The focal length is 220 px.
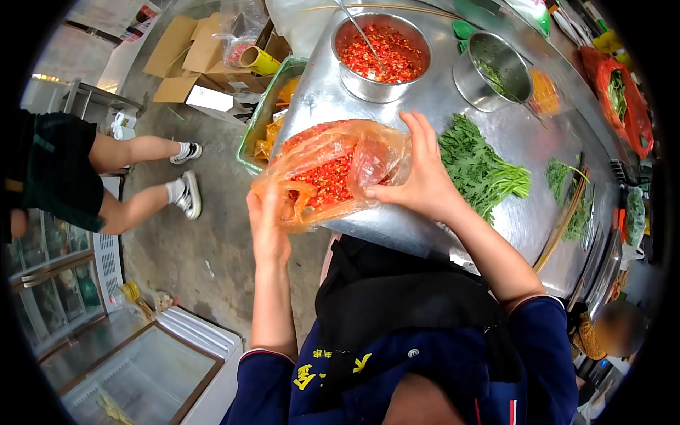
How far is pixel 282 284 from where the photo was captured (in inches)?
11.77

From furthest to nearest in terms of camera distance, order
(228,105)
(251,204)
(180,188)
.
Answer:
(180,188) → (228,105) → (251,204)

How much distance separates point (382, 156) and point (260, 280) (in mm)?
233

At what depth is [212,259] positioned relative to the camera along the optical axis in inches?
45.41

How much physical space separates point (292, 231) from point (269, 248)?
6.5 cm

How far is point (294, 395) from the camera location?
15.2 centimetres

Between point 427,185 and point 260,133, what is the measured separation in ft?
1.929

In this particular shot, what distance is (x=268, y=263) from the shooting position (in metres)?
0.278

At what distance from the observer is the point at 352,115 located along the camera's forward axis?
35.9 centimetres

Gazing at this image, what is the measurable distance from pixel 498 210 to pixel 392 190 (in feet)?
0.898

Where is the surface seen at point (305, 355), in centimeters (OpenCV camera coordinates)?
(-3.1, 15.2, 19.6)

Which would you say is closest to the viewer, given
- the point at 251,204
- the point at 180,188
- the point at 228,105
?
the point at 251,204

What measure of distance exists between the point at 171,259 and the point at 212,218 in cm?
52.3

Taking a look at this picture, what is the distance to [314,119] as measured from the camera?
36.2 centimetres

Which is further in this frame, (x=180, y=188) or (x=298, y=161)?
(x=180, y=188)

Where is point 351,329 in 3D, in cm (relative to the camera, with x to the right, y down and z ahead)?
(1.8, 12.2, 20.6)

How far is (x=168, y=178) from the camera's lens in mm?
1436

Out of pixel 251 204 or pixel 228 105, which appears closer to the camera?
pixel 251 204

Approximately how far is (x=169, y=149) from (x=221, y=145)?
0.320m

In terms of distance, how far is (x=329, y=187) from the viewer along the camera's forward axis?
0.347 meters

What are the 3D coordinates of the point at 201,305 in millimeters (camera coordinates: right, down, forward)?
(-919, 635, 1202)

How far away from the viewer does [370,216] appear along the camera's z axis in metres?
0.370
